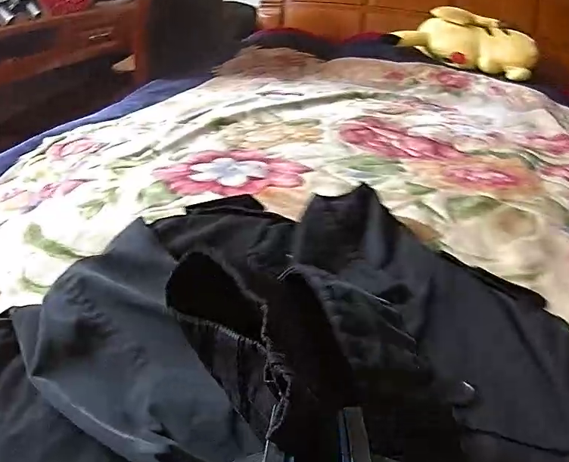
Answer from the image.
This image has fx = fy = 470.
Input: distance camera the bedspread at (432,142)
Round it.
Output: 86 centimetres
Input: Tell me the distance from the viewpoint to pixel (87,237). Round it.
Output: 49 centimetres
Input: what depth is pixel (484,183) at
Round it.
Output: 67 centimetres
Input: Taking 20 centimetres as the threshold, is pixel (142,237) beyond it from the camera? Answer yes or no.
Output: yes
